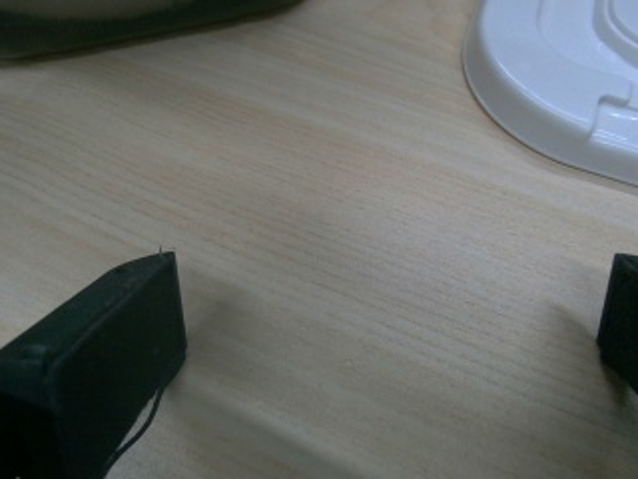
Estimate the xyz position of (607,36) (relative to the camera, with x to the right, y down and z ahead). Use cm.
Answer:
(8.7, -6.1, 12.3)

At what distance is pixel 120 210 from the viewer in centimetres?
11.9

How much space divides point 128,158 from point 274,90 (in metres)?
0.05

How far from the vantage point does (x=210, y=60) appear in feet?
0.47

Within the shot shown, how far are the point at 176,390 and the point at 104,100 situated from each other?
3.63 inches

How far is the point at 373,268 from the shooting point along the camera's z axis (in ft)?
0.35

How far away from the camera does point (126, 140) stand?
130mm

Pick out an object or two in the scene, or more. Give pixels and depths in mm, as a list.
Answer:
- table (349, 180): 118 mm

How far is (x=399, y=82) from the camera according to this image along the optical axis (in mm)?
133

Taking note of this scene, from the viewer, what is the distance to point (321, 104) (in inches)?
5.16

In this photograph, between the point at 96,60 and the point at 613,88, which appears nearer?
the point at 613,88

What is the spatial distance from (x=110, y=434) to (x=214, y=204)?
6.5 centimetres

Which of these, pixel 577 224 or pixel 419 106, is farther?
pixel 419 106

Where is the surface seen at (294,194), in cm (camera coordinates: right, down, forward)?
(-0.6, -1.2, 11.7)

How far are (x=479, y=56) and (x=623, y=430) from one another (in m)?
0.10

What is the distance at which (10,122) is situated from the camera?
13.6 centimetres

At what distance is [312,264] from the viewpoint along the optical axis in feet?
0.35

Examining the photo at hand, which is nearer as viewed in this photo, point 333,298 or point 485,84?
point 333,298
